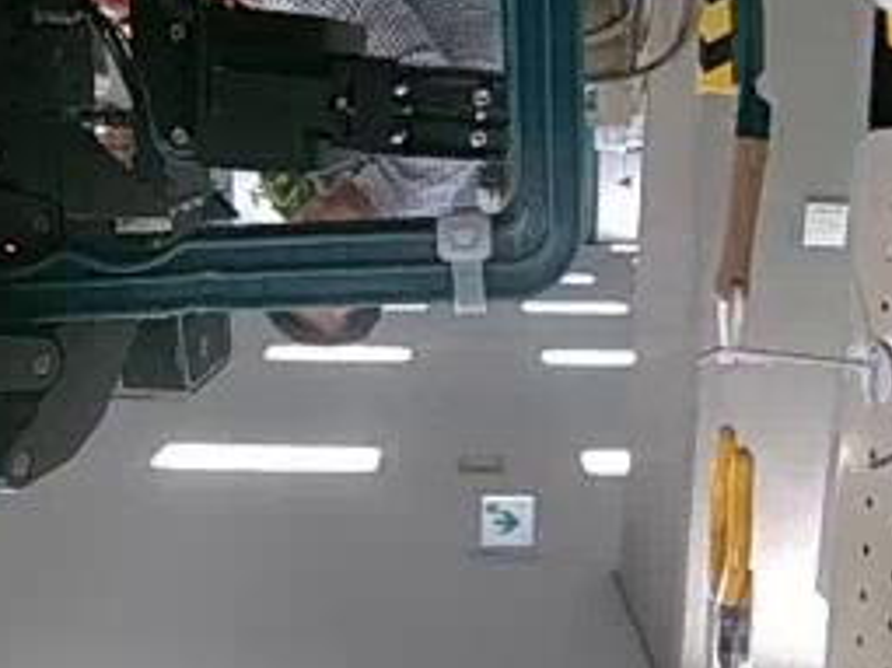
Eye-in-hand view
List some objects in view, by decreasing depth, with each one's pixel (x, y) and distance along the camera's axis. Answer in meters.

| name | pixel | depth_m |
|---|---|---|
| ceiling light | [554, 358] | 4.279 |
| ceiling light | [323, 459] | 3.682 |
| ceiling light | [599, 463] | 3.639 |

